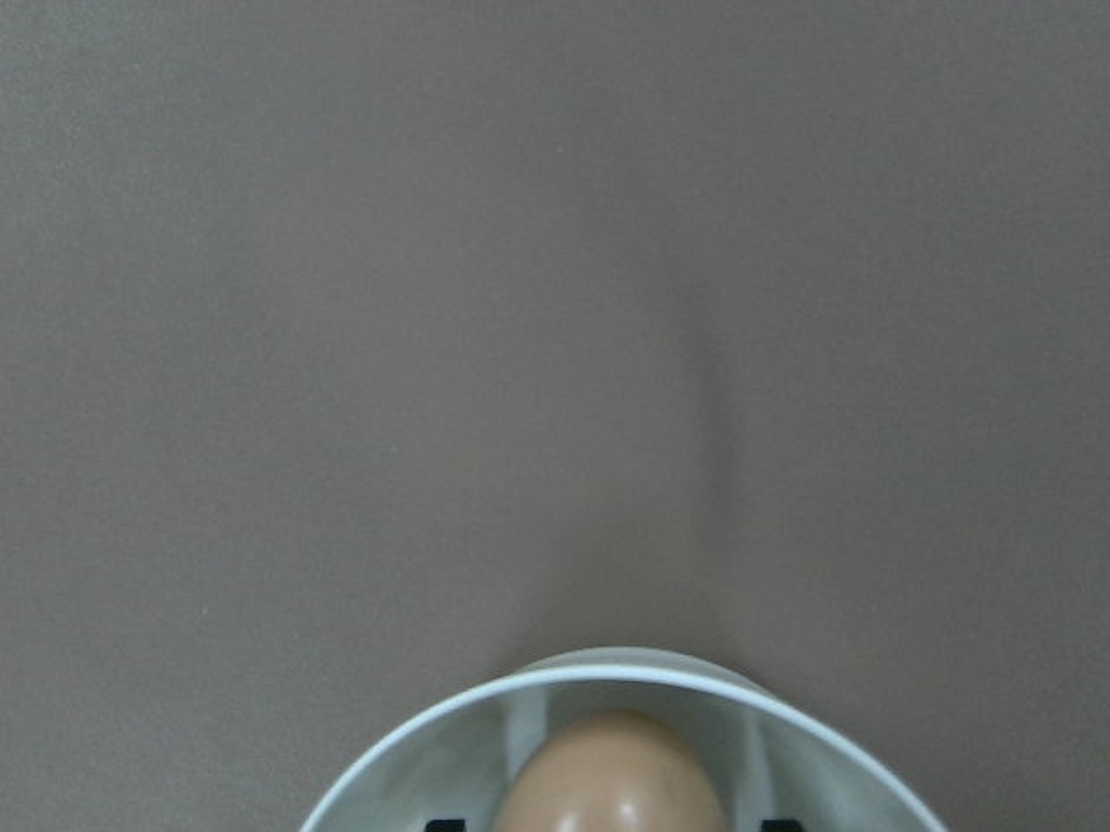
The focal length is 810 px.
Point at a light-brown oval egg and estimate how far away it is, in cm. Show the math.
Position in the image: (616, 773)
Endpoints: (521, 773), (705, 773)
Span in the image = 705 - 521 = 184 px
Physical span: about 3.3 cm
Distance = focal length * physical span / span in the image = 810 * 3.3 / 184 = 14.5 cm
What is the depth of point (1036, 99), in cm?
15.3
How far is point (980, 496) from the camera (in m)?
0.16
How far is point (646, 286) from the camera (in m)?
0.16
